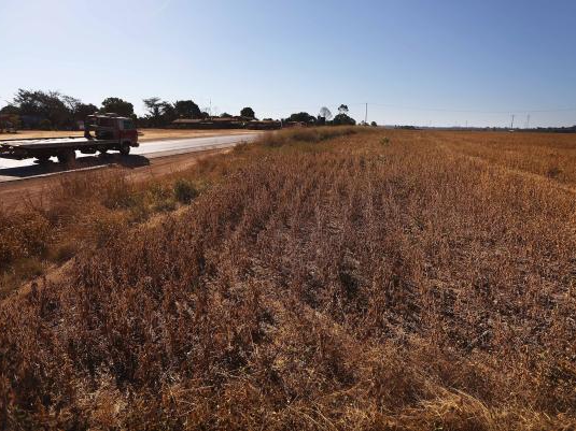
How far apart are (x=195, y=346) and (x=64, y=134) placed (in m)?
38.2

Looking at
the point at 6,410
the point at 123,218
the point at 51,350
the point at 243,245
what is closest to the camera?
the point at 6,410

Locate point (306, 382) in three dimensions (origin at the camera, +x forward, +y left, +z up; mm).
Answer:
(2977, -158, -1416)

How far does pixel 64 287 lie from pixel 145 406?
2.79m

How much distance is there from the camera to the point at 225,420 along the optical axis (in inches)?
101

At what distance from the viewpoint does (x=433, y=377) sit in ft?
9.92

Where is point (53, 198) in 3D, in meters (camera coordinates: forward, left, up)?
(9.11, 5.94, 0.44)

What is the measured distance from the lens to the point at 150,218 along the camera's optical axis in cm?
850

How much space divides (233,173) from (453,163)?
33.7 ft

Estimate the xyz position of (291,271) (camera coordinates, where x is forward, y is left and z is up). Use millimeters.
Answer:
(5204, -53, -829)

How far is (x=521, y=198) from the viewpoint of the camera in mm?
9135

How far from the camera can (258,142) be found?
2909cm

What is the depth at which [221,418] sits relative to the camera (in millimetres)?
2531

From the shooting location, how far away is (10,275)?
209 inches

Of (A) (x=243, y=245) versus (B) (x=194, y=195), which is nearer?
(A) (x=243, y=245)

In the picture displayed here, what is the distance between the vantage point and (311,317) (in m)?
3.95

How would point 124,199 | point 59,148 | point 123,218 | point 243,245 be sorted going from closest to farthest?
point 243,245 → point 123,218 → point 124,199 → point 59,148

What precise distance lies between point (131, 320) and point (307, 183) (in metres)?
7.95

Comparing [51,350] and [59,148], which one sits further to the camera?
[59,148]

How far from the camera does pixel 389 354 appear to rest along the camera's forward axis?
10.7 feet

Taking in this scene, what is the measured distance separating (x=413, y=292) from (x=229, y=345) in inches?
99.4

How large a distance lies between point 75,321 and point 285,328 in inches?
90.1

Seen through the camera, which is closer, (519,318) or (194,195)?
(519,318)
